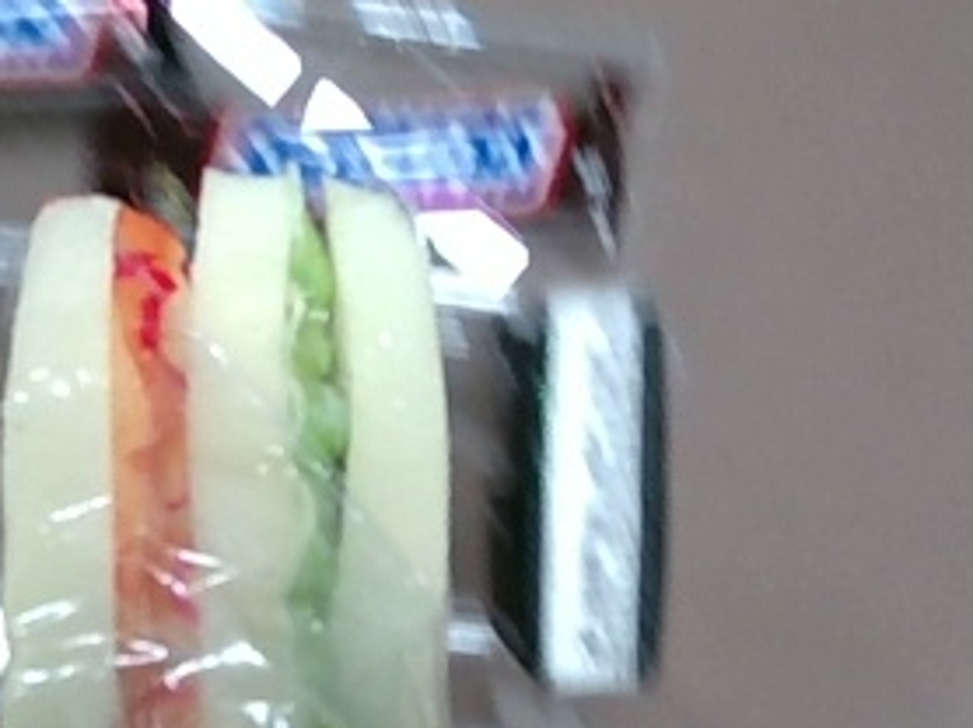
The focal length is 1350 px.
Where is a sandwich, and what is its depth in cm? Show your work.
Location: (218, 670)
Edge pixels: (5, 698), (449, 698)
Span in the image = 449 - 5 = 444 px
Real span ≈ 3.8 cm
Depth = focal length × real span / span in the image = 1350 × 3.8 / 444 = 11.6 cm
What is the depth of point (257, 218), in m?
0.139
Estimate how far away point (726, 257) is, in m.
0.403
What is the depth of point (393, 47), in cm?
39.6
